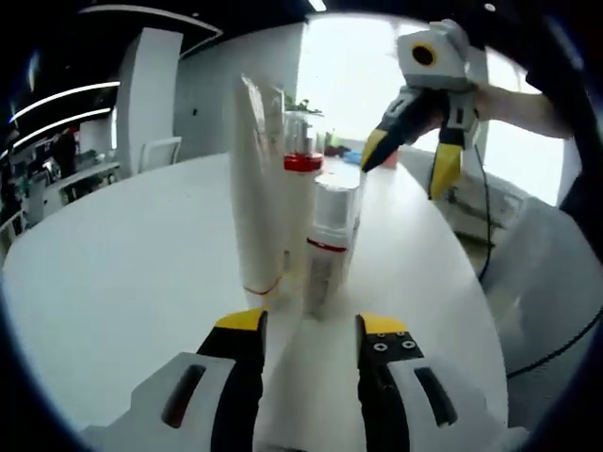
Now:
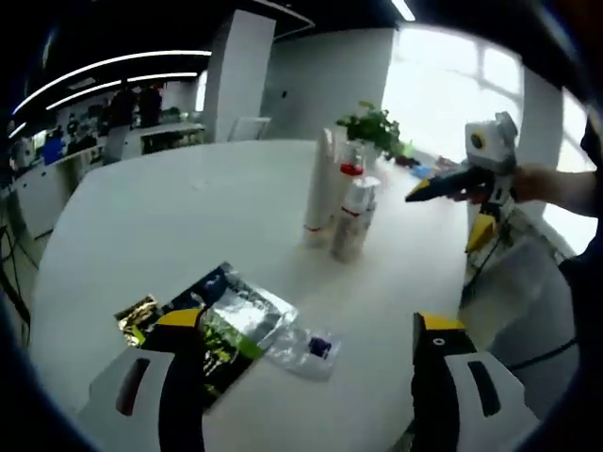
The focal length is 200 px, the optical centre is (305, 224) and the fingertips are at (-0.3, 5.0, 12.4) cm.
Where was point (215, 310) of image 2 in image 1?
out of view
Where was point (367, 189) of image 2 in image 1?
[350, 194]
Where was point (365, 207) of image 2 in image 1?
[351, 230]
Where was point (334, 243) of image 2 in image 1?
[308, 298]
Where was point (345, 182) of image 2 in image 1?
[299, 188]
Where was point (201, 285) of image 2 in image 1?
out of view
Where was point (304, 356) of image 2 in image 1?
out of view
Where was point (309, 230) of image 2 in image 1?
[256, 293]
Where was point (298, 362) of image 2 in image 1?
out of view
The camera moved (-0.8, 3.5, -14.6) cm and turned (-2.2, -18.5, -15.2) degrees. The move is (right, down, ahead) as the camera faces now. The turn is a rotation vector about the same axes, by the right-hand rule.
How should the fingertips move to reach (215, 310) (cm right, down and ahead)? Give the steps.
In image 1: out of view, so can't triangulate
Estimated depth ≈ 19.0 cm
Right of the camera ≈ -9.9 cm
Down from the camera ≈ 9.4 cm
From the fingertips = (right, down, depth) − fingertips = (-9.9, 9.4, 19.0) − (-0.3, 5.0, 12.4) = (-9.6, 4.4, 6.6) cm
If I closed now, would that point be between the fingertips? no
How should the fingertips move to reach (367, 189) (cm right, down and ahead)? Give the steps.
In image 1: (350, 194)
Lens distortion: small
With the camera's turn undone = (350, 194) rotated by (2.2, 18.5, 15.2) degrees = (435, 205)
Shift in x = 435 − 367 = 68 px
Pixels from centre = 435 − 305 = 130 px
Depth = (focal length × move right − pixels from centre × move ahead) ÷ shift = (200 × (-0.8) − 130 × (-14.6)) ÷ 68 = (-160 − (-1898)) ÷ 68 = 1738 ÷ 68 = 25.6 cm
Right of the camera ≈ 8.3 cm
Down from the camera ≈ -4.7 cm
From the fingertips = (right, down, depth) − fingertips = (8.3, -4.7, 25.6) − (-0.3, 5.0, 12.4) = (8.6, -9.7, 13.2) cm
If I closed now, would that point be between the fingertips? no
